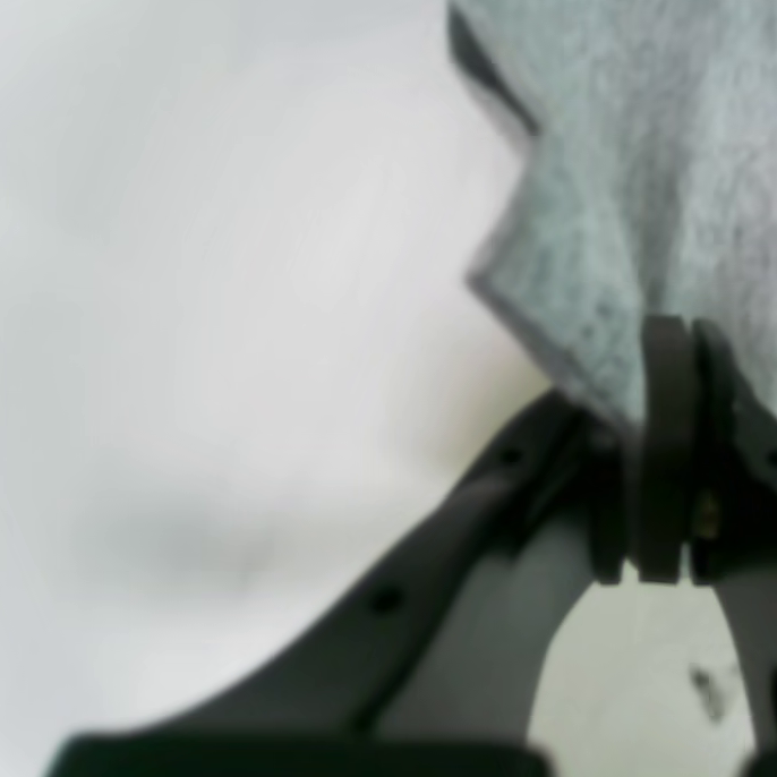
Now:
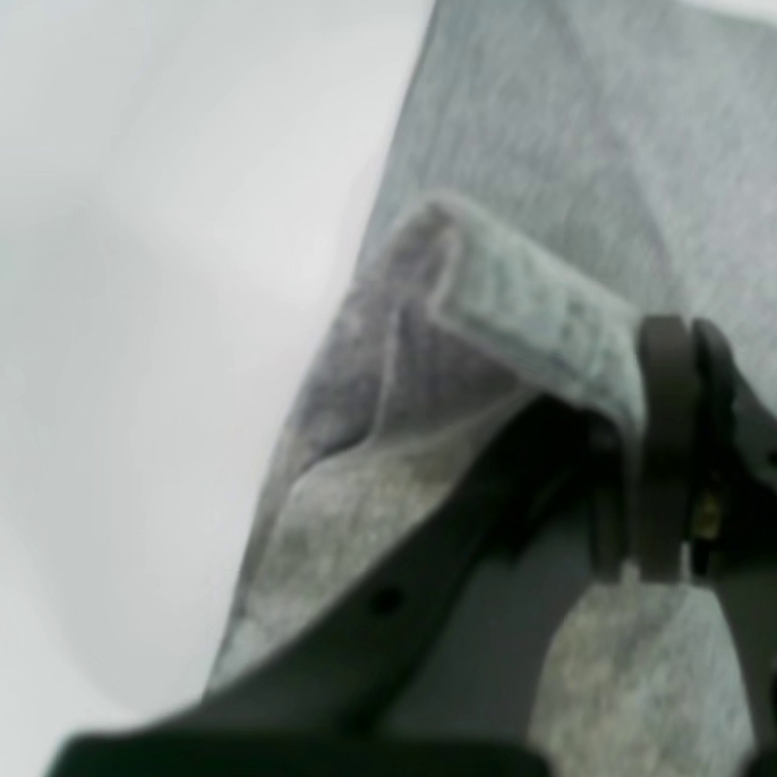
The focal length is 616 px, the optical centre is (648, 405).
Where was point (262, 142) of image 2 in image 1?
out of view
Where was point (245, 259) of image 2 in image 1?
out of view
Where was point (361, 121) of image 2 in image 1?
out of view
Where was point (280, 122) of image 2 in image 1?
out of view
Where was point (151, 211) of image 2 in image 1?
out of view
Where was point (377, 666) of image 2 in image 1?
on the gripper
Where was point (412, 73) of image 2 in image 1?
out of view
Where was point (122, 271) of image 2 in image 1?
out of view
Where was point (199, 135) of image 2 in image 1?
out of view
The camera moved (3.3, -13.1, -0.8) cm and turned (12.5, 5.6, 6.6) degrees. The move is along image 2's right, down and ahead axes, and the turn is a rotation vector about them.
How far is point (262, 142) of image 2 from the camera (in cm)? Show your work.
Same point in image 1: out of view, so can't triangulate
Depth: about 22.3 cm
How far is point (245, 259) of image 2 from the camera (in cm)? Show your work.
Same point in image 1: out of view, so can't triangulate
Depth: about 20.6 cm
